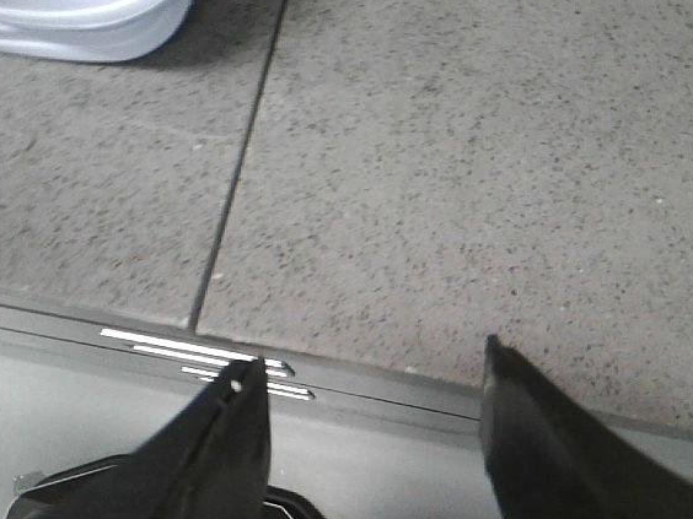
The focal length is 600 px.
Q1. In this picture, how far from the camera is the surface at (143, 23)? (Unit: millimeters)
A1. Along the camera's viewing axis, the surface at (143, 23) is 295 millimetres out.

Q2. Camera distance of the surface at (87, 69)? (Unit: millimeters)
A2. The range from the camera to the surface at (87, 69) is 315 millimetres.

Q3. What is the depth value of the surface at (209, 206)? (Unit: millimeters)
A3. The photo places the surface at (209, 206) at a depth of 290 millimetres.

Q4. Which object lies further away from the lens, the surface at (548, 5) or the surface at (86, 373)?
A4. Of the surface at (548, 5) and the surface at (86, 373), the one with the larger depth is the surface at (86, 373).

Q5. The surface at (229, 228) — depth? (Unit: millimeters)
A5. From the lens, the surface at (229, 228) is about 286 millimetres away.

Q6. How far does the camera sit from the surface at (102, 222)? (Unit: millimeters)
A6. The surface at (102, 222) lies at roughly 289 millimetres from the camera.

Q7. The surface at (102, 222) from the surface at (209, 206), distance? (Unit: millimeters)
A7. The 3D distance between the surface at (102, 222) and the surface at (209, 206) comes to 50 millimetres.

